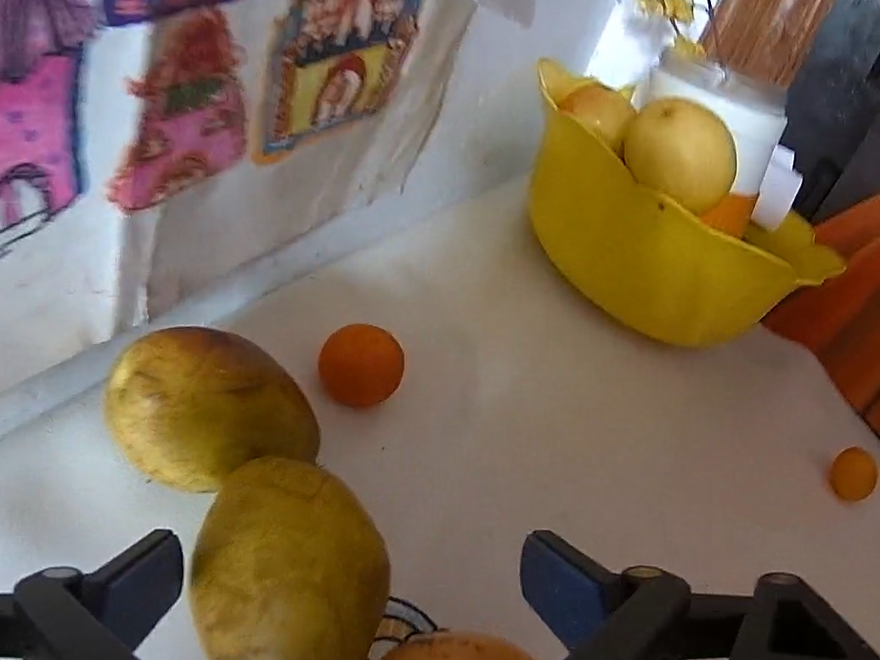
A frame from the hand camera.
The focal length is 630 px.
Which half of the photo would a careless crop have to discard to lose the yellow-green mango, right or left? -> Left
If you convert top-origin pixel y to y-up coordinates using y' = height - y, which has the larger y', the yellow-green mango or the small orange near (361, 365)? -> The small orange
